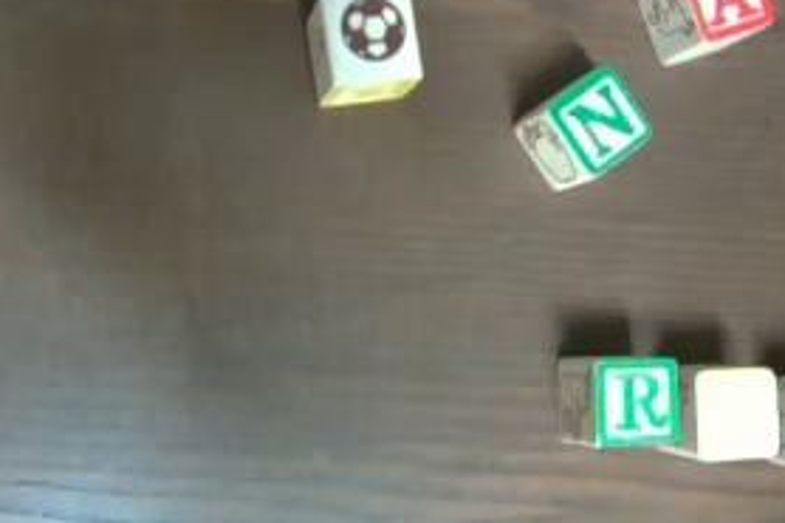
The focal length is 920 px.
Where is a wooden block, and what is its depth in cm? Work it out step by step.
Position in the image: (585, 131)
Opposite edges: (534, 164), (633, 98)
Size in the image = √((633 - 534)² + (164 - 98)²) = 119 px
Physical size ≈ 3.9 cm
Distance = focal length · physical size / size in the image = 920 · 3.9 / 119 = 30.2 cm
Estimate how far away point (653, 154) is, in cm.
34.2
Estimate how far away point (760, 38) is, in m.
0.353
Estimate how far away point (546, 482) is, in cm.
32.6
